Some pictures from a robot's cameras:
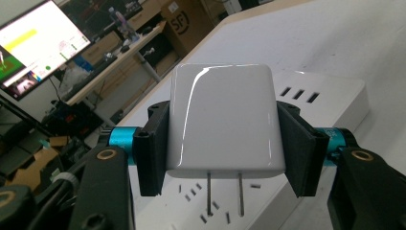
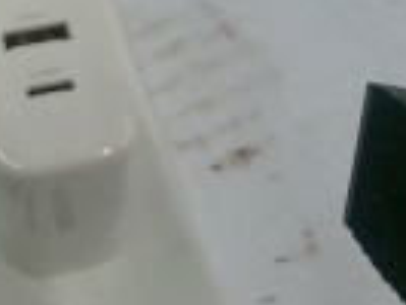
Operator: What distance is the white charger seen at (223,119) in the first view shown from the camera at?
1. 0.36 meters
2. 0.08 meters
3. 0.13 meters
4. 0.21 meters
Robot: 2
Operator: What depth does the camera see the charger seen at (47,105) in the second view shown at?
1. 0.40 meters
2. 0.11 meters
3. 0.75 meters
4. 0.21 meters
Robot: 2
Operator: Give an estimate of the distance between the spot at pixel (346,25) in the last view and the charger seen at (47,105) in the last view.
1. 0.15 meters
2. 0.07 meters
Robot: 1
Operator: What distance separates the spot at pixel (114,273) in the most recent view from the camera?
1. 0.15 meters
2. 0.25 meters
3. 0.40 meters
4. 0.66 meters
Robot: 1
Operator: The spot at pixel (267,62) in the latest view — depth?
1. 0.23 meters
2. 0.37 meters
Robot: 1
